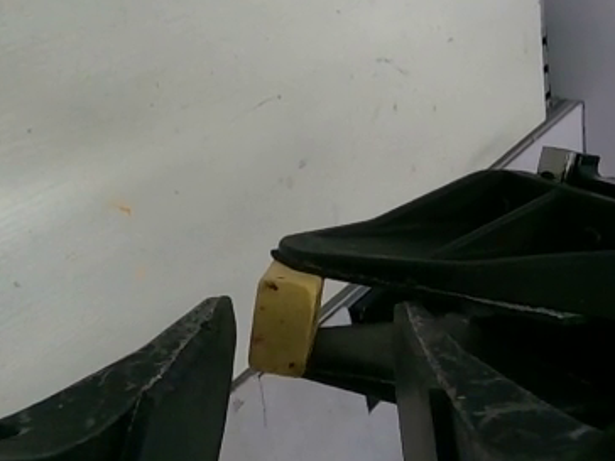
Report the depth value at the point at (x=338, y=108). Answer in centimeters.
44.8 centimeters.

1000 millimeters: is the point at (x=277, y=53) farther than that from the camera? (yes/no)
No.

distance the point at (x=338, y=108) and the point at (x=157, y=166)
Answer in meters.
0.143 meters.

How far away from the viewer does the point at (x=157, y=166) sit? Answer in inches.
14.1 inches.

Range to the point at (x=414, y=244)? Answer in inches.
6.5 inches.

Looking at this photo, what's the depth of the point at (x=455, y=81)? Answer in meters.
0.542 meters.

